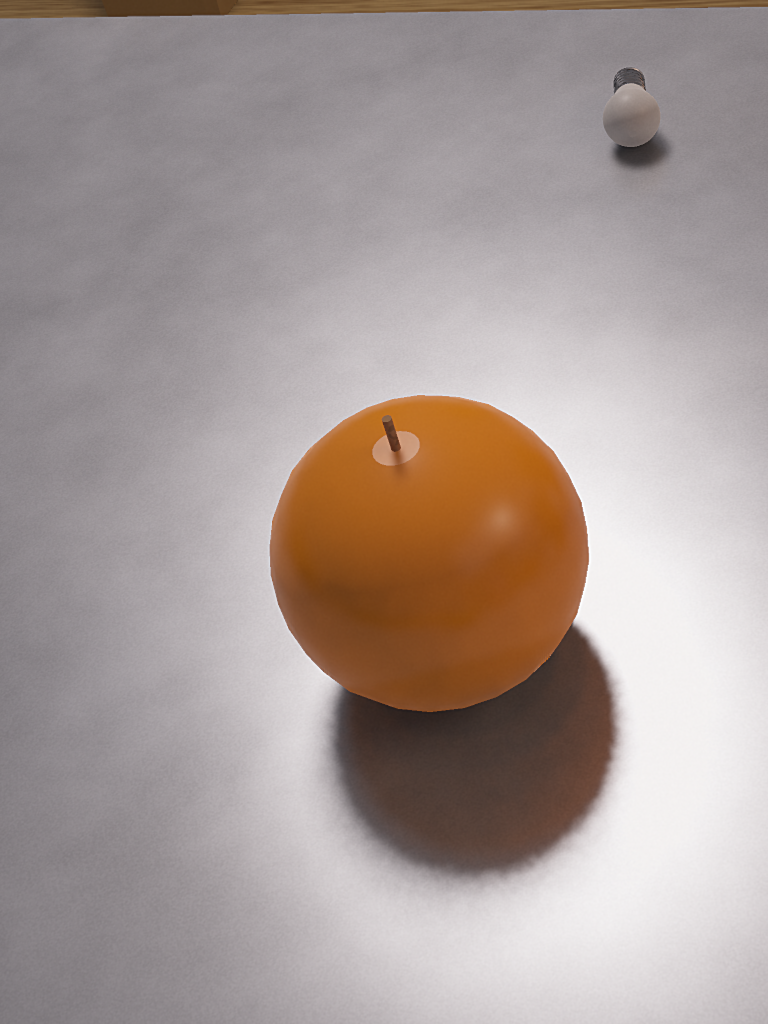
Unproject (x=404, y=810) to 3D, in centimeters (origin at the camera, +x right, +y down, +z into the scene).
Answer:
(0.5, 7.8, 42.7)

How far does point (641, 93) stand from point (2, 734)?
319 millimetres

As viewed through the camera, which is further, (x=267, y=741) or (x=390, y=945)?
(x=267, y=741)

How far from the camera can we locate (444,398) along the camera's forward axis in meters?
0.426

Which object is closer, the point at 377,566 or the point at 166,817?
the point at 377,566

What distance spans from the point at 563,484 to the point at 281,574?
0.075 meters

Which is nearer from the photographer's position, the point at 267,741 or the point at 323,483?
the point at 323,483

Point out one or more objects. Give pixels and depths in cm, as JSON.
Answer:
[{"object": "bulb", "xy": [631, 110], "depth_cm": 59.1}]

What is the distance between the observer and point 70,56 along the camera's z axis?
75.8cm

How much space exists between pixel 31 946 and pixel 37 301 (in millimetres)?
282

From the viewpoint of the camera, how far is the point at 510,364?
1.767ft

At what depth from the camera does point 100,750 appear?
465mm

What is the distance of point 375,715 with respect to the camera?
451 mm

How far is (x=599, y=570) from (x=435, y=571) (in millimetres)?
90

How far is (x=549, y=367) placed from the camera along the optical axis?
533mm

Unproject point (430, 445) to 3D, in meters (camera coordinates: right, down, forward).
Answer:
(0.012, -0.016, 0.406)

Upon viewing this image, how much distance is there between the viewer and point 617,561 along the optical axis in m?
0.469

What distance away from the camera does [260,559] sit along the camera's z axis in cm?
50.3
